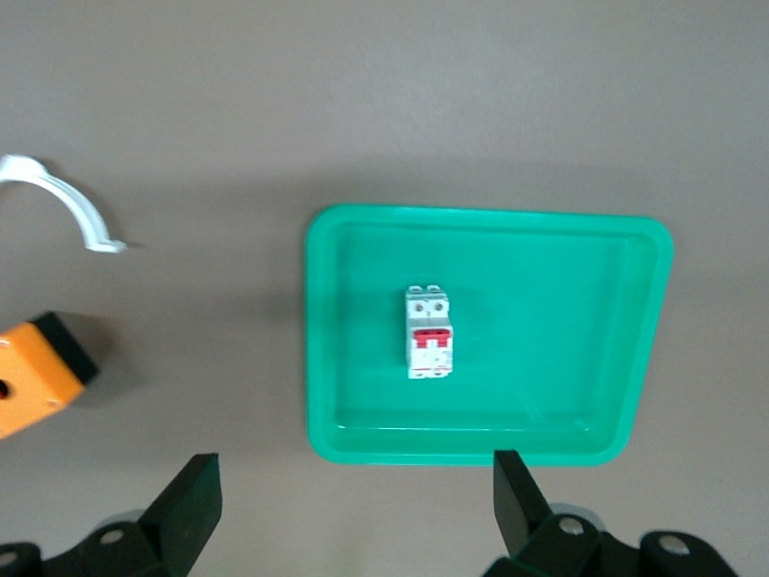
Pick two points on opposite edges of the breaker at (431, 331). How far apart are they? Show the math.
Physical span ≈ 3.8 cm
Edges: (407, 332), (452, 331)
Apparent span = √((452 - 407)² + (332 - 331)²) = 45 px
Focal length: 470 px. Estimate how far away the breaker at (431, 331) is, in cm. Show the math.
Depth = focal length × physical span / apparent span = 470 × 3.8 / 45 = 39.7 cm
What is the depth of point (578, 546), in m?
0.097
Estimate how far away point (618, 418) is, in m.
0.478
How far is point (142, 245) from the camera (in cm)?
42.7
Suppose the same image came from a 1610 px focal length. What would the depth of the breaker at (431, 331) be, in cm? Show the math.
Depth = focal length × physical span / apparent span = 1610 × 3.8 / 45 = 136.0 cm
